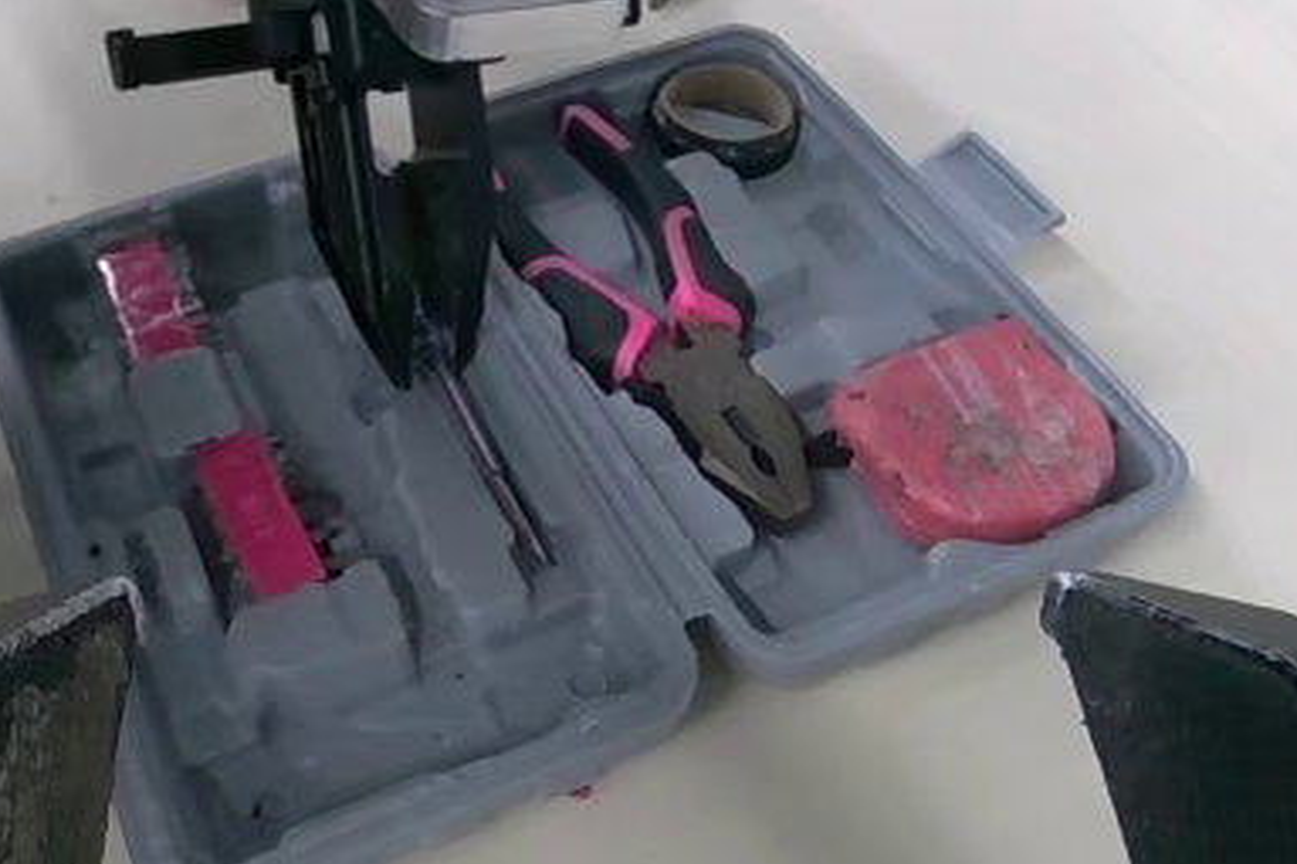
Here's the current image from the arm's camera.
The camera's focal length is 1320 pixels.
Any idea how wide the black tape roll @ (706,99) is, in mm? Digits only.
43
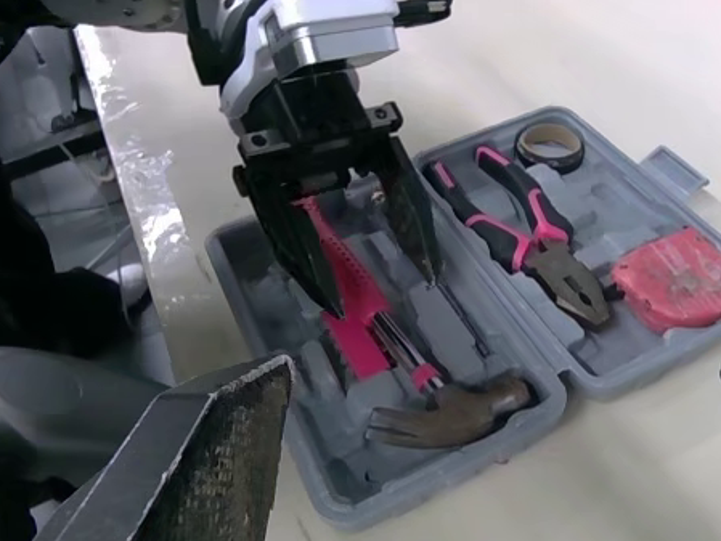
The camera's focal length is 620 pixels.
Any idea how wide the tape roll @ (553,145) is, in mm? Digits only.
41
